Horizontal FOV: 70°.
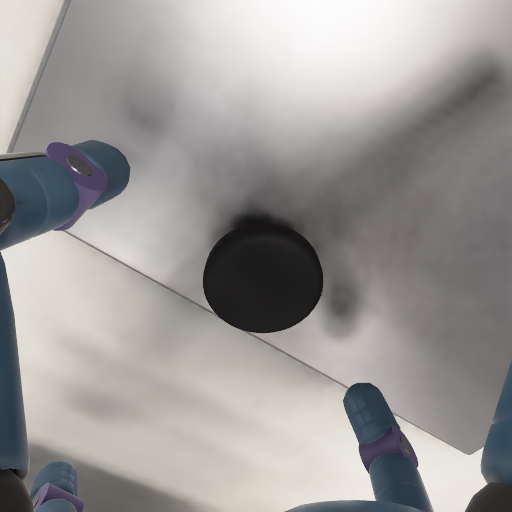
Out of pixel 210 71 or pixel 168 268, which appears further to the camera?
pixel 168 268

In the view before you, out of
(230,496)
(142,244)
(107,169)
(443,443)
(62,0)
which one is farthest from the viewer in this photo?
(230,496)

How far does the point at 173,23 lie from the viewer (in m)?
0.145

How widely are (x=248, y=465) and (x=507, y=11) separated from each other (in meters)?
0.322

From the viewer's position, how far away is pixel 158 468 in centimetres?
29.5

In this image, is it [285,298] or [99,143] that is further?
[285,298]

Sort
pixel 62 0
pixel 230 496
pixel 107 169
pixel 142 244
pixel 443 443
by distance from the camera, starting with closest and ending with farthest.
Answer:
1. pixel 107 169
2. pixel 62 0
3. pixel 142 244
4. pixel 443 443
5. pixel 230 496

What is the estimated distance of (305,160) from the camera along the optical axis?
170 mm

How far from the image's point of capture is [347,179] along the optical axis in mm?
174

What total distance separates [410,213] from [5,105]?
19.9cm

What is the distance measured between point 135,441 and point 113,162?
9.26 inches

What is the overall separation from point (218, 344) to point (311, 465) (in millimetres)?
144

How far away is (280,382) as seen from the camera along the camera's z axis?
0.818ft

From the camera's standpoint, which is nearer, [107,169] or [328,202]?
[107,169]

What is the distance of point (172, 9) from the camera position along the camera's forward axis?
14.2 cm

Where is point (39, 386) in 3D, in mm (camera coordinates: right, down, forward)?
(-150, 90, 252)

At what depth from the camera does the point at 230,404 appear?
0.260m

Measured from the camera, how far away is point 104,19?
144 mm

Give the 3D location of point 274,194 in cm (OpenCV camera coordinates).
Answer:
(0.9, -3.0, 17.8)

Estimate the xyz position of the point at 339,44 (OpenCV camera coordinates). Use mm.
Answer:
(34, -86, 148)

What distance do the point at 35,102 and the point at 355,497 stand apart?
0.365 meters

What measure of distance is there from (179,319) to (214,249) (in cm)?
8.0

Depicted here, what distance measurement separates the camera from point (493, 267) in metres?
0.197
